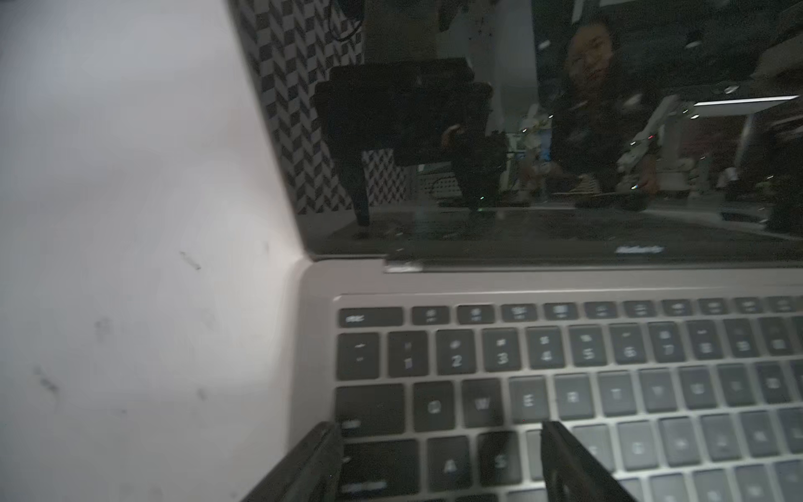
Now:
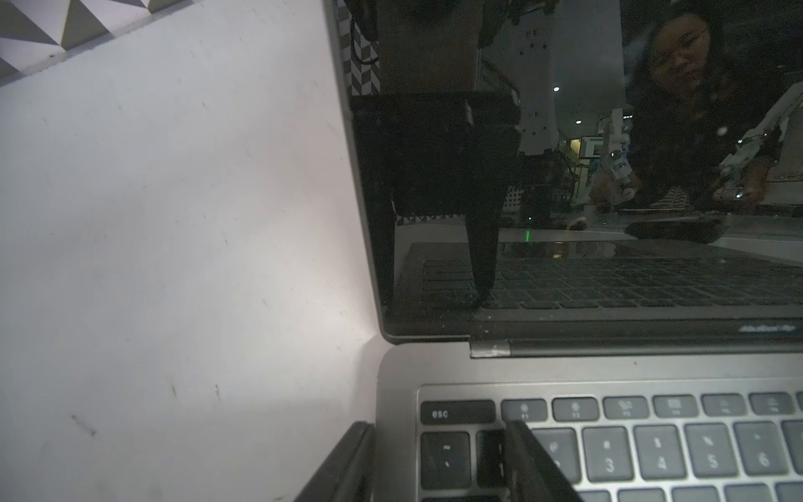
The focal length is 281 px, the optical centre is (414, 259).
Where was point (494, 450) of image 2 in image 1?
on the gripper
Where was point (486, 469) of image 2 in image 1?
moved
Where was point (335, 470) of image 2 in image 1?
on the gripper
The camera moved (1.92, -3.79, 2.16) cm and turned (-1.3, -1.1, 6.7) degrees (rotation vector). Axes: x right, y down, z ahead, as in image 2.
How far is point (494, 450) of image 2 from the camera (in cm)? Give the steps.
Match in image 1: it moves with the camera, so can't triangulate
Depth ≈ 8.4 cm
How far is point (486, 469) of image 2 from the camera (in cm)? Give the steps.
Match in image 1: it moved, so can't triangulate
Depth ≈ 9.6 cm
